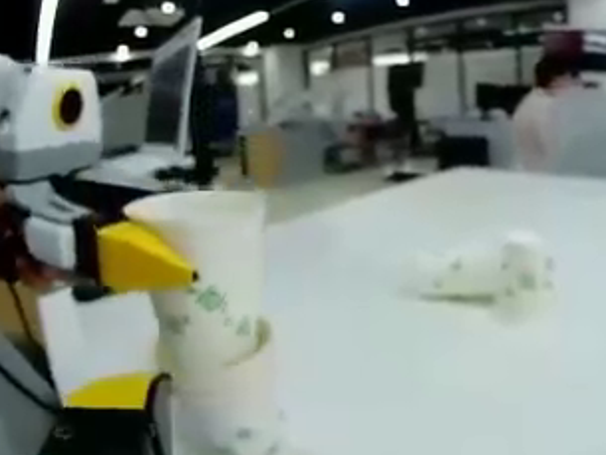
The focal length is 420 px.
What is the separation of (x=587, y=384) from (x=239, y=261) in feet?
0.904

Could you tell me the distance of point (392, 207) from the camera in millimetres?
883

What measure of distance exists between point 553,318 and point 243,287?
0.323 m

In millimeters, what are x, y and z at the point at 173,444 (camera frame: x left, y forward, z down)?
(105, 277, 160)

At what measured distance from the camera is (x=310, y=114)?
5.297 m

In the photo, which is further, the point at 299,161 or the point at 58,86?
the point at 299,161

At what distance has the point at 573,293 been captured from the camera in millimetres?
401

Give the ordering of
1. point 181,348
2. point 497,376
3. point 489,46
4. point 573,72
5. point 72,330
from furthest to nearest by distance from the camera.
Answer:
point 489,46, point 573,72, point 72,330, point 497,376, point 181,348

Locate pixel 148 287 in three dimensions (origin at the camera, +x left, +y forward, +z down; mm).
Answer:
(70, 179, 27)

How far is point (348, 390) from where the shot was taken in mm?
323

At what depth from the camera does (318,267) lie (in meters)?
0.600

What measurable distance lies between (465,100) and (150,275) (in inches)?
209.34

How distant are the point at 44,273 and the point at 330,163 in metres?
5.123

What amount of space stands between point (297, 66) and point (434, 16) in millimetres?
1880

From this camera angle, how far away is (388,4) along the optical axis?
475.7cm

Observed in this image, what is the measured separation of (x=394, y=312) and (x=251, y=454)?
253mm

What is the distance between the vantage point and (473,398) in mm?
284

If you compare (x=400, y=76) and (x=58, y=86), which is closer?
(x=58, y=86)

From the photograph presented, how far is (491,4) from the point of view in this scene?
4.404m

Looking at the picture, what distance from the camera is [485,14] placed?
14.648 feet

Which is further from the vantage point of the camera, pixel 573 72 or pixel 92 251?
pixel 573 72

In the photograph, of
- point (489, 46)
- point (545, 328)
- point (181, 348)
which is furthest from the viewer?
point (489, 46)

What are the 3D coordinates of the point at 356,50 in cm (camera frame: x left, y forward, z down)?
(-61.3, 498.4, -223.2)
